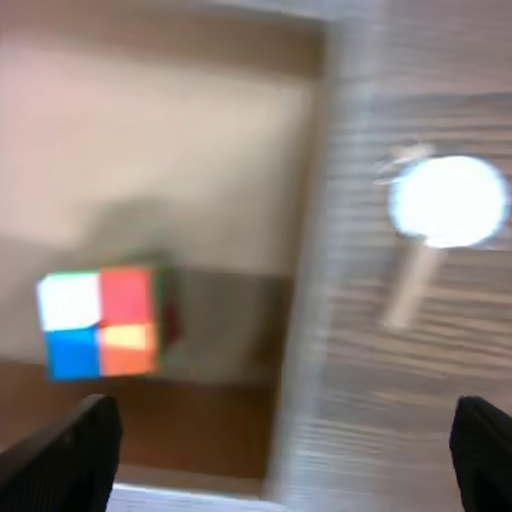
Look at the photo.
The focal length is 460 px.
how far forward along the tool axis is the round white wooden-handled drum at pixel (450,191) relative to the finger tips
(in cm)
Approx. 17.7cm.
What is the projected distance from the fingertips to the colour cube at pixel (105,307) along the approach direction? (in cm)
11.3cm or so.
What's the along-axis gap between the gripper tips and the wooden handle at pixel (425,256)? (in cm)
Looks like 16.5cm.
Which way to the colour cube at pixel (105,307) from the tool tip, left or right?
Left!
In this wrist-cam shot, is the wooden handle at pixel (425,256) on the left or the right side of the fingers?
Pretty sure it's right.
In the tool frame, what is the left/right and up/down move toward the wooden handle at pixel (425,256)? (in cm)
To center the wooden handle at pixel (425,256) on the tool axis, the gripper moves 8.3cm to the right and 3.8cm down.
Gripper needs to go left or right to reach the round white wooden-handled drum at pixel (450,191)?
Right for the round white wooden-handled drum at pixel (450,191).
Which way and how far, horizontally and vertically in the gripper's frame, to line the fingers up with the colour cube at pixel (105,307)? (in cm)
To center the colour cube at pixel (105,307) on the tool axis, the gripper moves 8.1cm to the left and 4.1cm down.
